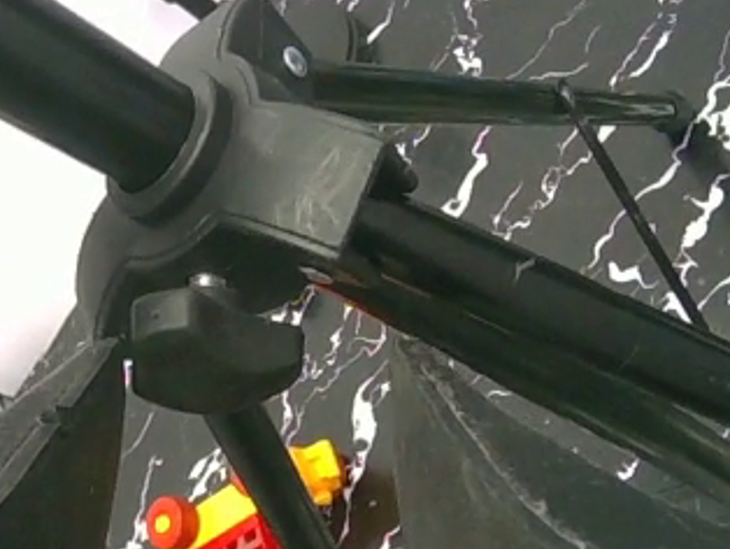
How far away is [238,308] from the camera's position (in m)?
0.133

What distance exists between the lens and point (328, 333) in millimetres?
519

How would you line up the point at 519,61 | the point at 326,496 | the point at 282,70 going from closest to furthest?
the point at 282,70, the point at 326,496, the point at 519,61

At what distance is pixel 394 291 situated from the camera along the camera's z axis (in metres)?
0.142

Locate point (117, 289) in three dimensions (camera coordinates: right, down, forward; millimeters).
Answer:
(-39, 2, 142)

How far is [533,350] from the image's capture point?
152 millimetres

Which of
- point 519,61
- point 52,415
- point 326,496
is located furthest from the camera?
point 519,61

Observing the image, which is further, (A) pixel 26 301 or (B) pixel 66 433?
(A) pixel 26 301

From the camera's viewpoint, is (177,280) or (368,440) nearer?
(177,280)

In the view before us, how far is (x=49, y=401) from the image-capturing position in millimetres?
110

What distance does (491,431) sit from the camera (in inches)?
4.17

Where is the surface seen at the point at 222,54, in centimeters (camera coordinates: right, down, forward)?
(-2.3, -3.5, 14.4)

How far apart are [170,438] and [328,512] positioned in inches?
5.86

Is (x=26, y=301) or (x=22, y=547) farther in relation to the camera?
(x=26, y=301)

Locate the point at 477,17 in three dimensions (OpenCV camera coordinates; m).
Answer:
(0.065, -0.150, 0.538)

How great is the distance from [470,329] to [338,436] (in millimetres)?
348

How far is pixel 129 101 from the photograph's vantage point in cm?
12.7

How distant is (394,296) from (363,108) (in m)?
0.065

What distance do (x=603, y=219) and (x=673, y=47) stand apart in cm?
9.0

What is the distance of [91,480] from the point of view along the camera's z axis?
0.385 feet

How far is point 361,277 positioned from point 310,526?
0.091 m

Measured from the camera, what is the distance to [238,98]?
0.137 meters

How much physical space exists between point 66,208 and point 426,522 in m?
0.674
